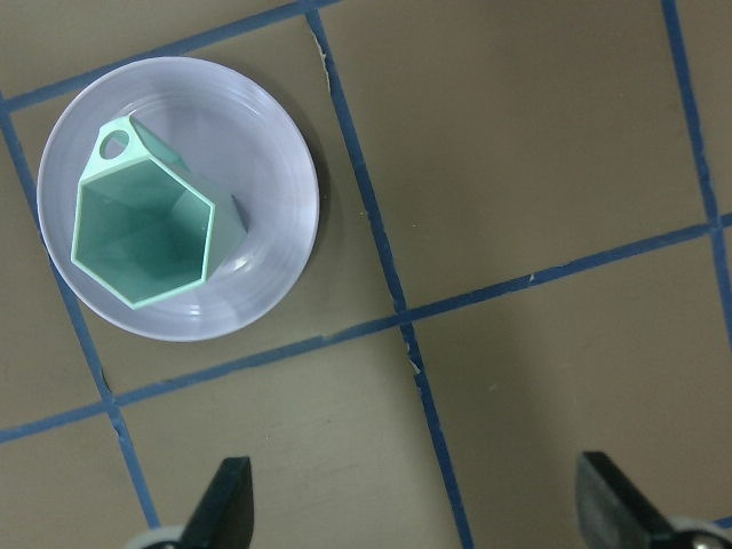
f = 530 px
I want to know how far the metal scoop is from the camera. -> I can't see the metal scoop here.
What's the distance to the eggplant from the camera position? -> This photo doesn't show any eggplant.
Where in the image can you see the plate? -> column 269, row 172
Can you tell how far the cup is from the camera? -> 36.9 cm
